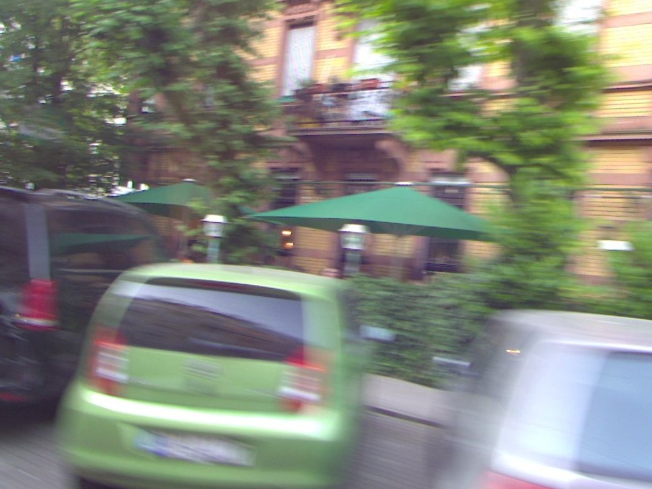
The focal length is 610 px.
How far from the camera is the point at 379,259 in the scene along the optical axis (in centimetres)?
1405

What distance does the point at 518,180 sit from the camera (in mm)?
8928

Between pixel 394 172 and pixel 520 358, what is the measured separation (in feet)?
38.7

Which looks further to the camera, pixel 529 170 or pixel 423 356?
pixel 423 356

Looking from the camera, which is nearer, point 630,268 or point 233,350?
point 233,350

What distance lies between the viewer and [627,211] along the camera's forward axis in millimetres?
10772

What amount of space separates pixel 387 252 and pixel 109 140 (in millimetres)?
7532

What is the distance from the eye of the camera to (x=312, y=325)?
11.9 feet

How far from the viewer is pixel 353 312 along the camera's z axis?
16.0 feet

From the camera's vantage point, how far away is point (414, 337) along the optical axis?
8.46m

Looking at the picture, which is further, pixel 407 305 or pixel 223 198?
pixel 223 198

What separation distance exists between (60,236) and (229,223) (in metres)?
7.45

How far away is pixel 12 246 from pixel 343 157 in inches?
423

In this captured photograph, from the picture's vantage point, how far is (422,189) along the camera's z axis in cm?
1348

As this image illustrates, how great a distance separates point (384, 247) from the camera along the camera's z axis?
14.0m

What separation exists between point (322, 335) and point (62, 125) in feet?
46.6

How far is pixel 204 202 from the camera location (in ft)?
46.7

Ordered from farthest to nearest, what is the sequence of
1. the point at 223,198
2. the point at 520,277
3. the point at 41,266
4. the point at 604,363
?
the point at 223,198
the point at 520,277
the point at 41,266
the point at 604,363

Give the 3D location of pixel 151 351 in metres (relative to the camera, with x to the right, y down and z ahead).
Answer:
(-0.96, 0.58, 3.52)

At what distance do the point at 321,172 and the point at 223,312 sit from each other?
11935 mm

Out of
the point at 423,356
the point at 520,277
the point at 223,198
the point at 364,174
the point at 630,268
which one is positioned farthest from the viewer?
the point at 364,174

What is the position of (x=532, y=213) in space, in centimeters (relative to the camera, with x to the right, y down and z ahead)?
(261, -39, 759)

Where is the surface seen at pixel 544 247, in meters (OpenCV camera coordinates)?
(2.85, 0.03, 7.78)
